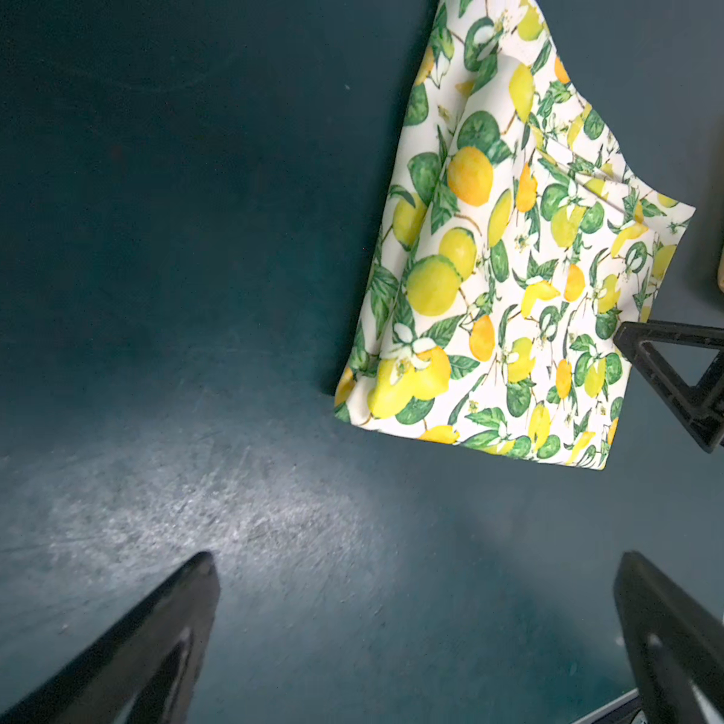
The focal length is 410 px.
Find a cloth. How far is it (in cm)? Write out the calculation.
Location: (523, 252)
Edges: (478, 449), (569, 79)
Size in pixels = sqrt((569 - 478)**2 + (449 - 79)**2) = 381 px
Actual size ~ 18.6 cm
Distance from the camera = focal length * actual size / size in pixels = 410 * 18.6 / 381 = 20.0 cm
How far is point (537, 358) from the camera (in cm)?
22.2
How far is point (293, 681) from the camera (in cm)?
19.3
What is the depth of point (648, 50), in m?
0.280
